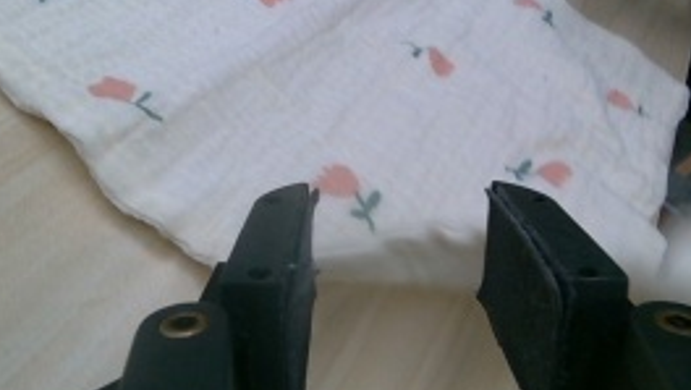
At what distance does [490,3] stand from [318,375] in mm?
219

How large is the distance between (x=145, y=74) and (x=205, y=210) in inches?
2.39

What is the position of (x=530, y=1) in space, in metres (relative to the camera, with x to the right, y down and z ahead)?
(0.100, -0.105, 0.308)

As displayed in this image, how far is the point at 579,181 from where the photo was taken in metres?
0.229

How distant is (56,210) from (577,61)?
24.4 cm

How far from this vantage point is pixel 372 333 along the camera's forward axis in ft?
0.572

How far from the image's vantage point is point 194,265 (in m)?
0.168

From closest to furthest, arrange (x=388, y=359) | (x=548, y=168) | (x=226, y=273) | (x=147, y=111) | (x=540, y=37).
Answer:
(x=226, y=273)
(x=388, y=359)
(x=147, y=111)
(x=548, y=168)
(x=540, y=37)

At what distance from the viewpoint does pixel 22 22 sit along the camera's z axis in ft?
0.647

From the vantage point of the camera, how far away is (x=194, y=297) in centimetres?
16.3

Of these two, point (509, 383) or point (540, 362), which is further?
point (509, 383)

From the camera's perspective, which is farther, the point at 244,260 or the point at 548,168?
the point at 548,168

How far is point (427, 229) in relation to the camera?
184 mm

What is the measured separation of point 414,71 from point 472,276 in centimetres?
10.1

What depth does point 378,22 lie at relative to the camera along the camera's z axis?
263mm

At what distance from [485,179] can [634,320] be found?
0.492ft

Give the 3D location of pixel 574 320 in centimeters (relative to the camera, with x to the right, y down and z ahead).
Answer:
(3.0, 1.6, 7.3)

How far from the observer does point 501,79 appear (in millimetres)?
259

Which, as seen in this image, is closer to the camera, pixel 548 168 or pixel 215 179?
pixel 215 179

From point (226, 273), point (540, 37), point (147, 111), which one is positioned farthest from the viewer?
point (540, 37)

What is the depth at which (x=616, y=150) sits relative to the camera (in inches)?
9.90

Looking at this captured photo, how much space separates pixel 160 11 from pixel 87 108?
58mm

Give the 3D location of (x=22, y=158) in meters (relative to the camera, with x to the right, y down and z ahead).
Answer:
(-0.096, -0.011, 0.169)
